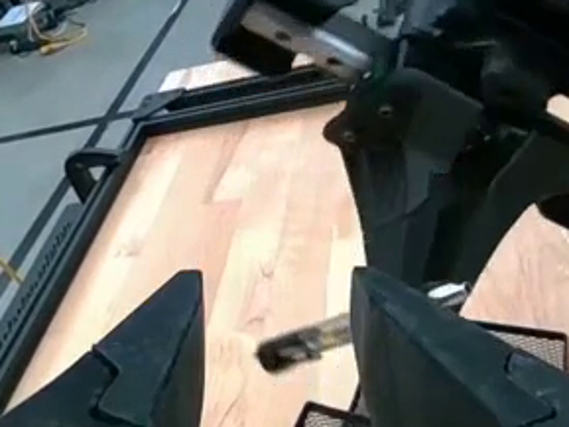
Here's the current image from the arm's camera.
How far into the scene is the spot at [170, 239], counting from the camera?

~0.613 m

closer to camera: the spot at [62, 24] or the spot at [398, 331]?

the spot at [398, 331]

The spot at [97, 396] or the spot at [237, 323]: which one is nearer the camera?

the spot at [97, 396]

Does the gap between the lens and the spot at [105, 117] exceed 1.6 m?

yes

